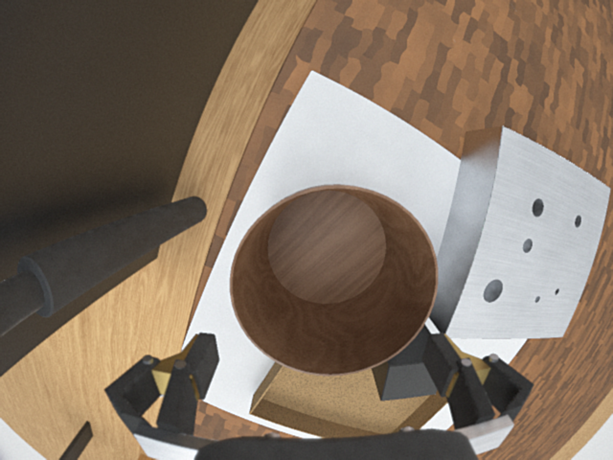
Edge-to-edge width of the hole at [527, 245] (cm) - 1.3 centimeters
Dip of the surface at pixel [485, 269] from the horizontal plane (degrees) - 0 degrees
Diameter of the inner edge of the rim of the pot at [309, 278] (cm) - 12.2 centimeters
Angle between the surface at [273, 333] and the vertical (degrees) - 4 degrees
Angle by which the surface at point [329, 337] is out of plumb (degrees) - 6 degrees
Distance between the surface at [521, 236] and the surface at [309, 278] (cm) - 18.9 centimeters
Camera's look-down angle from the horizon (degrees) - 77 degrees
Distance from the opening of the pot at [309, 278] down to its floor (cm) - 8.7 centimeters
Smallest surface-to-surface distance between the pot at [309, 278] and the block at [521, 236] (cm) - 4.5 centimeters
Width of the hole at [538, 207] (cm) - 1.6 centimeters
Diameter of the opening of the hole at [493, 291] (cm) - 2.1 centimeters
